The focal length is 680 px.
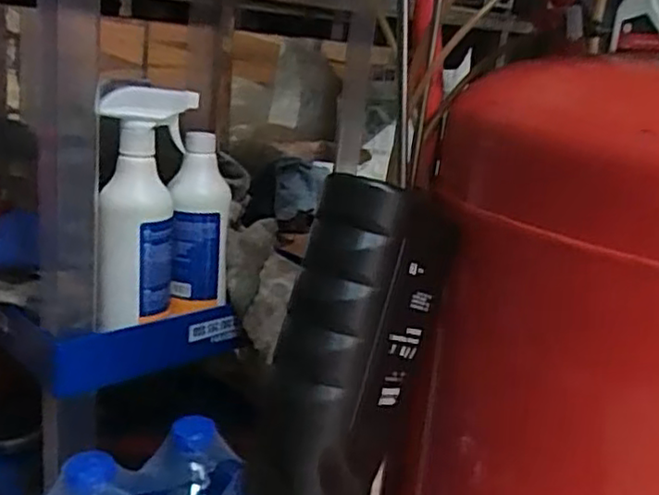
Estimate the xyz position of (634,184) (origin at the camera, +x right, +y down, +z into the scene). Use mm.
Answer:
(166, -35, 370)

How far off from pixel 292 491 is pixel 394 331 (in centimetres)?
10.4

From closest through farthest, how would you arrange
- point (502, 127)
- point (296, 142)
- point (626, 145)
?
point (626, 145), point (502, 127), point (296, 142)

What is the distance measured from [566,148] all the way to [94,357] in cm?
43.3

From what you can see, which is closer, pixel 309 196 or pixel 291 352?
pixel 291 352

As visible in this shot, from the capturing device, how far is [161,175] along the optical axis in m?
0.639

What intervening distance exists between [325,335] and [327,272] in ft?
0.110

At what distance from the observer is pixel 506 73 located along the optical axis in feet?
1.609

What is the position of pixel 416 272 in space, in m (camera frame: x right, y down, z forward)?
(0.051, 0.015, 0.402)

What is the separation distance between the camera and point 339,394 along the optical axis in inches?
14.25

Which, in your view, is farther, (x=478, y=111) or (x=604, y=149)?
(x=478, y=111)

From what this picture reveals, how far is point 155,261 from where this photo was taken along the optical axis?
2.066ft

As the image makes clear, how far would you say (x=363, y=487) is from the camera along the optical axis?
0.404 m

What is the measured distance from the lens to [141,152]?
2.042 feet

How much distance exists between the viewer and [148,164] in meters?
0.626

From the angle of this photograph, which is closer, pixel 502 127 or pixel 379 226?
pixel 379 226

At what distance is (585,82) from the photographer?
0.407 meters

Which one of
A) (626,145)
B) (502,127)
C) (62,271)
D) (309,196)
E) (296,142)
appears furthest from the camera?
(296,142)

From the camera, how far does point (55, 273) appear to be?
65.5 cm

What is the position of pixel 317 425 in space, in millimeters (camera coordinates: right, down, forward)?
(-7, 94, 362)

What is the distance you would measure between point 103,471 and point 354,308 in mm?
321

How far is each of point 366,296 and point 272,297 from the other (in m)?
0.376

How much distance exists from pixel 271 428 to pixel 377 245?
0.378ft
